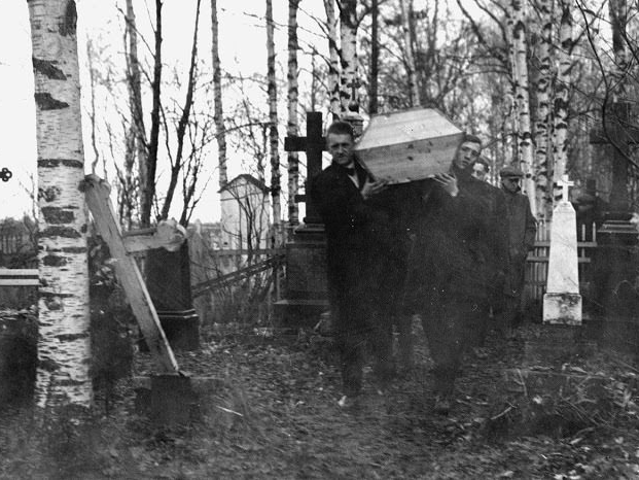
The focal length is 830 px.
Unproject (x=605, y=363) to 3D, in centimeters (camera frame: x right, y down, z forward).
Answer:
(244, 105, 708)

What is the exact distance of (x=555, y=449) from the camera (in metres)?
4.82

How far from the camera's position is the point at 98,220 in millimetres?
4693

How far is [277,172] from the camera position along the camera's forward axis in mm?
16644

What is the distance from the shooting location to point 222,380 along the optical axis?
17.2 ft

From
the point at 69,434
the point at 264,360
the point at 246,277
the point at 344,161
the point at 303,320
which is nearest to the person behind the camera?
the point at 69,434

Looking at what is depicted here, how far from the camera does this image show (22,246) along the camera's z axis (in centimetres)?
1580

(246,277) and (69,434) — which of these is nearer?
(69,434)

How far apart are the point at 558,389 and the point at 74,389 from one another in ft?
9.78

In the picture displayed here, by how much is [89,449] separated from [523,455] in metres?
2.39

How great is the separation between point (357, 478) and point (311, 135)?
5414 mm

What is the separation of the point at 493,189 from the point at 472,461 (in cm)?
286

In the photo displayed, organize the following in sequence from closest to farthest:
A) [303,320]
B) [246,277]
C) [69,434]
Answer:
1. [69,434]
2. [303,320]
3. [246,277]

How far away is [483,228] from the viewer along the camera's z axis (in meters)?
5.71

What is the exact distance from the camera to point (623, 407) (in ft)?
17.2

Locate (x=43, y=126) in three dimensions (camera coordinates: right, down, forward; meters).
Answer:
(-1.53, -0.63, 4.61)

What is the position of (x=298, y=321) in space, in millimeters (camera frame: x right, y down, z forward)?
(-217, 864, 8767)

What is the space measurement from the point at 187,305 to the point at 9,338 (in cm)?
264

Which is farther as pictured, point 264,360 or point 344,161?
point 264,360

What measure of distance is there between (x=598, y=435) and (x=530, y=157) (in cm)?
1143

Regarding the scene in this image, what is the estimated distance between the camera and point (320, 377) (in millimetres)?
6773

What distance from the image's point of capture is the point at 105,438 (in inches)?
172

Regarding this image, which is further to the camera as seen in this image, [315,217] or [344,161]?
[315,217]
